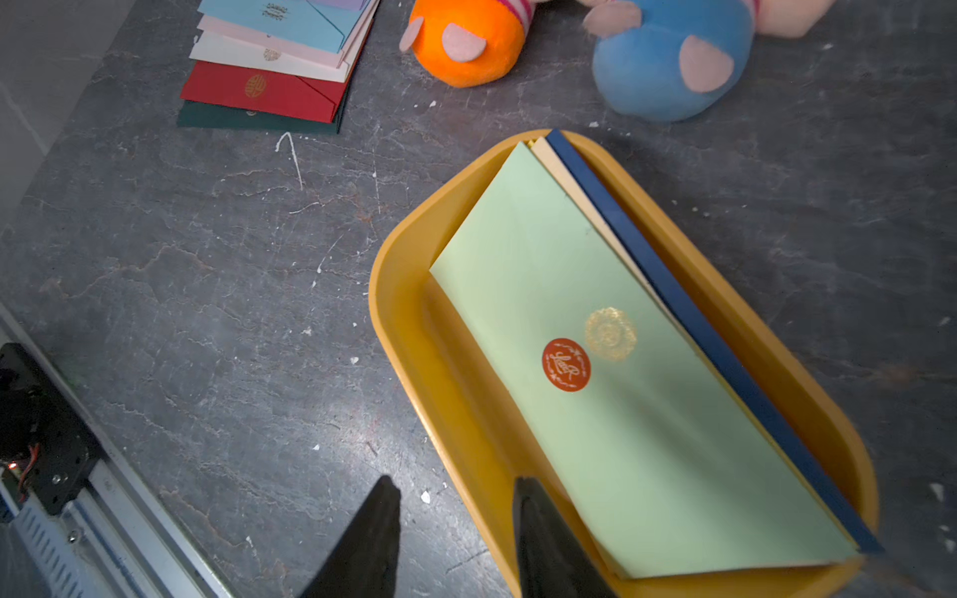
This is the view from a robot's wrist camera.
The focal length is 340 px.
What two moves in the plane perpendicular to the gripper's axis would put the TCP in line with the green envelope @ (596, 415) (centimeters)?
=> 7.3 right, then 4.7 down
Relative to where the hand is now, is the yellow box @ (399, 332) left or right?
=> left
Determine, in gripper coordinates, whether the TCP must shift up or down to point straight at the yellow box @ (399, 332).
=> down
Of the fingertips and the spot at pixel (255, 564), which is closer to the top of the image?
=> the fingertips
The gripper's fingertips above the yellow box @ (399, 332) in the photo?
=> no
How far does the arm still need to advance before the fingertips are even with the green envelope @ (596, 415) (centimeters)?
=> 7.6
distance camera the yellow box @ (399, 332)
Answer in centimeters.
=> 21.3
